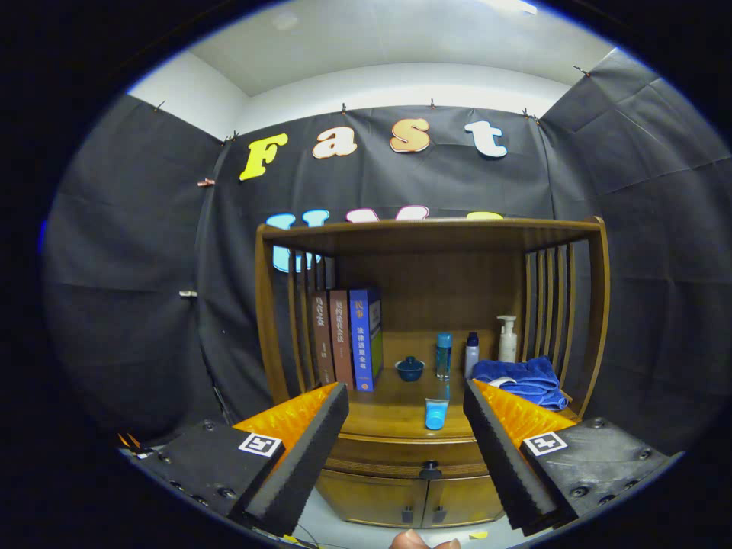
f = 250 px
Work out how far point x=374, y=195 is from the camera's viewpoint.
1097 millimetres.

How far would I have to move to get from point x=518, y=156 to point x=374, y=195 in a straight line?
806 millimetres.

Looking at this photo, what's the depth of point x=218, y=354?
1133 millimetres.

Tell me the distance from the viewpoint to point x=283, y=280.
1083 millimetres.

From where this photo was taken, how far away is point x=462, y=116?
1122 millimetres.

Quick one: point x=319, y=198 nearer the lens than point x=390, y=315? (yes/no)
No.

